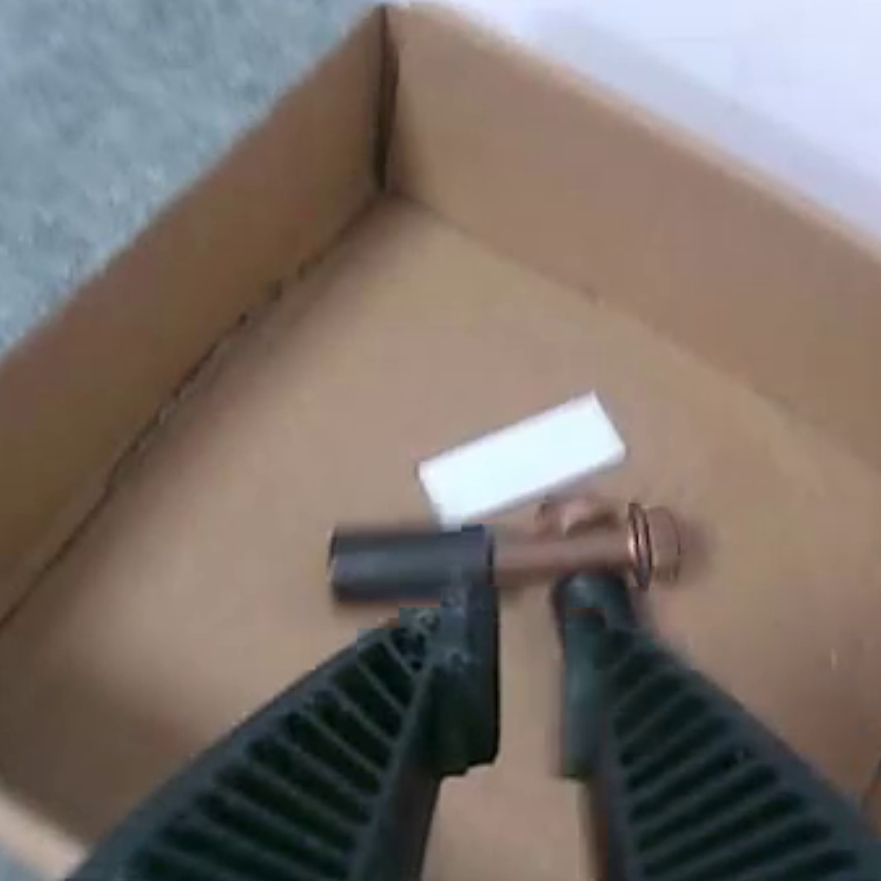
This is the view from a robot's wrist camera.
Prompt: In the camera view, which way is the white label from the cardboard box seen at (100, 449): left or right?
A: left B: right
Response: B: right

Prompt: Is the width of the white label smaller than 9.3 mm?
A: Yes B: No
Response: B: No

